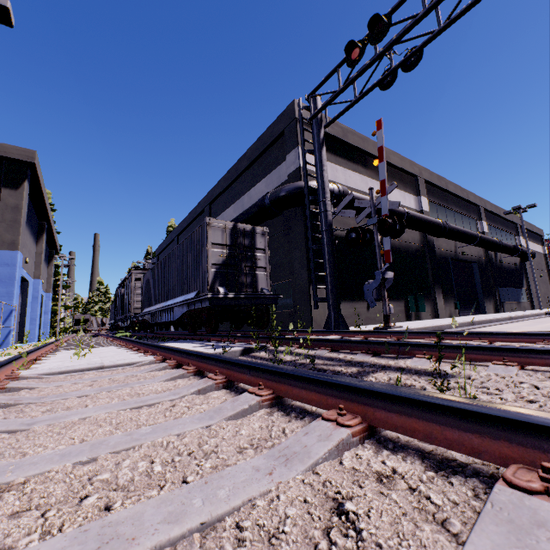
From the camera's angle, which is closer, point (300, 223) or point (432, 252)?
point (300, 223)

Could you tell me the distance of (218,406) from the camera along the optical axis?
192 cm

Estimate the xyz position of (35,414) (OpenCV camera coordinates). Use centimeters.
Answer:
(-179, 105, 206)

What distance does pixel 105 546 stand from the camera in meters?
0.78

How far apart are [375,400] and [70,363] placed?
5.32 meters

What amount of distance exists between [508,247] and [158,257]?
38.2 m

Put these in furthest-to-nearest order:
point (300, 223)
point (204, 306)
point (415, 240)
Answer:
point (415, 240) > point (300, 223) > point (204, 306)

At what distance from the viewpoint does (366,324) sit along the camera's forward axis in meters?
13.9

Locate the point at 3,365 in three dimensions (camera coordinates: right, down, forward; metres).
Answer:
(-3.51, 1.17, 3.55)

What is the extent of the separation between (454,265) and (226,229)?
19736 mm

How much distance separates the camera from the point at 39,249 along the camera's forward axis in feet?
75.5

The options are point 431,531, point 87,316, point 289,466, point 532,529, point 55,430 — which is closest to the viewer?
point 532,529

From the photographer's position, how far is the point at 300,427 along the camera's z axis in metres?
1.60

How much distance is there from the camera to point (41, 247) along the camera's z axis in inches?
909

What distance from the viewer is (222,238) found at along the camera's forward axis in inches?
381

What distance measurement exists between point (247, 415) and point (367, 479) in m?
0.93

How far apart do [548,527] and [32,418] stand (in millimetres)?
2751

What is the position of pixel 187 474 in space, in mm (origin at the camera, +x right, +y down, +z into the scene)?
(-362, 829, 1142)

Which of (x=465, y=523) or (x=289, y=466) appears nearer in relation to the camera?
(x=465, y=523)

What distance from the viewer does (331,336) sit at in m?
7.19

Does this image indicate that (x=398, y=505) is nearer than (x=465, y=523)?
No

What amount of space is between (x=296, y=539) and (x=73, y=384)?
11.1 feet

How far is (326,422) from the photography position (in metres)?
1.42
